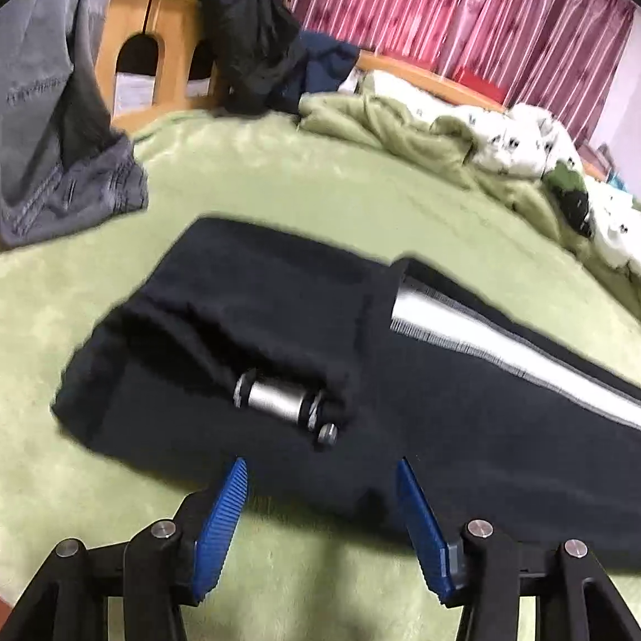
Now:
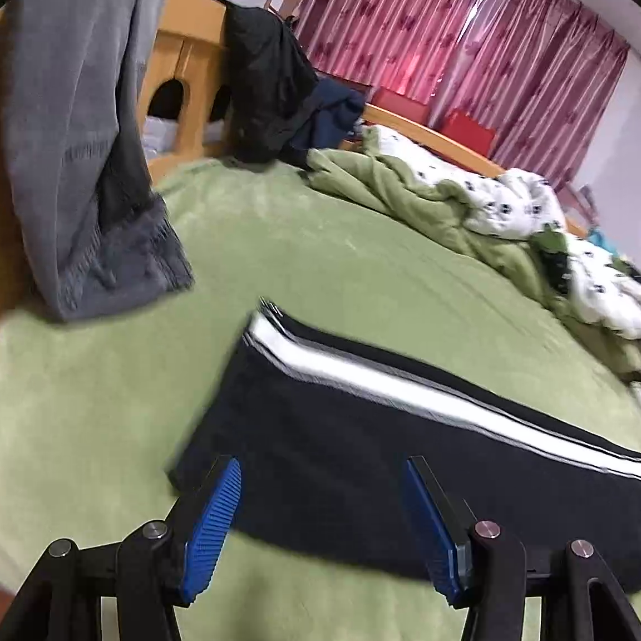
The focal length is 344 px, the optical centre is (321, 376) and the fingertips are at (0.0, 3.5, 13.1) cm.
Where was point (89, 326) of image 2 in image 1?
[32, 249]
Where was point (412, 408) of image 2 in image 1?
[408, 328]
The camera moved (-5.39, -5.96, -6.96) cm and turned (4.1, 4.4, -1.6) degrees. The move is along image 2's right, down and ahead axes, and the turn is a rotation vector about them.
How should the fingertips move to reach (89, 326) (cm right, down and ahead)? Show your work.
Match in image 1: (32, 249)
Lens distortion: too large to triangulate
Estimated depth ≈ 26.4 cm
Right of the camera ≈ -21.4 cm
Down from the camera ≈ -4.6 cm
Offset = (right, down, depth) - fingertips = (-21.4, -4.6, 26.4) - (0.0, 3.5, 13.1) = (-21.4, -8.1, 13.3) cm
Between the fingers? no
